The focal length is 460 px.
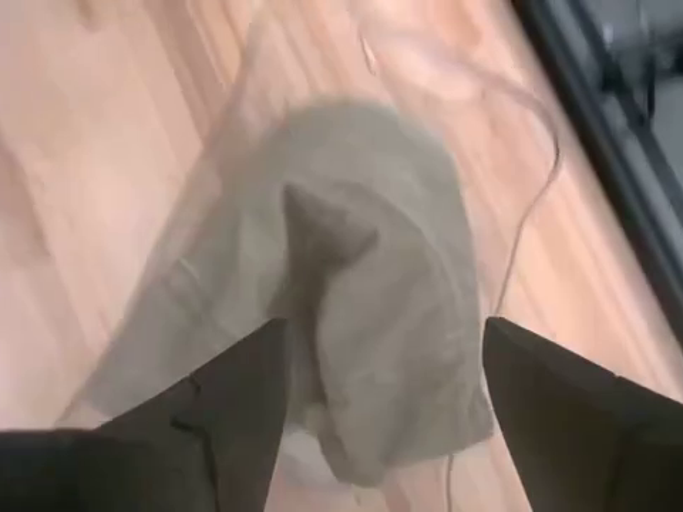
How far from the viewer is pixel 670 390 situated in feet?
1.145

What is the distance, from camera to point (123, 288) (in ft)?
0.924

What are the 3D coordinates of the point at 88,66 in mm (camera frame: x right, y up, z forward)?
(-161, 121, 294)

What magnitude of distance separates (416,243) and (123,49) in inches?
9.70

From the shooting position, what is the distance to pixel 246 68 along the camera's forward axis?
315 millimetres

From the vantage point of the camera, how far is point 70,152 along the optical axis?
285 millimetres

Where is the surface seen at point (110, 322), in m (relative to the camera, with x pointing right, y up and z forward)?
(-0.139, -0.040, 0.278)

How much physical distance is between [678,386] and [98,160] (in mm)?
448

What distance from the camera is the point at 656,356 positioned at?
35.0cm

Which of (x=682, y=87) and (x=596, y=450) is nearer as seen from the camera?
(x=596, y=450)

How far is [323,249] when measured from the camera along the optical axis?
0.614 ft

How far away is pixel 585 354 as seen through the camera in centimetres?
33.9

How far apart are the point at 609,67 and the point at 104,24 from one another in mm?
372

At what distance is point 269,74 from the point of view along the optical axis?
0.318m

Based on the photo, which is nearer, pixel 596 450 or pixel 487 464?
pixel 596 450

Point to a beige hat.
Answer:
[366,297]

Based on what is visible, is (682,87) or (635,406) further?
(682,87)

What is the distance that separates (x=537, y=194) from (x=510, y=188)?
0.023 metres
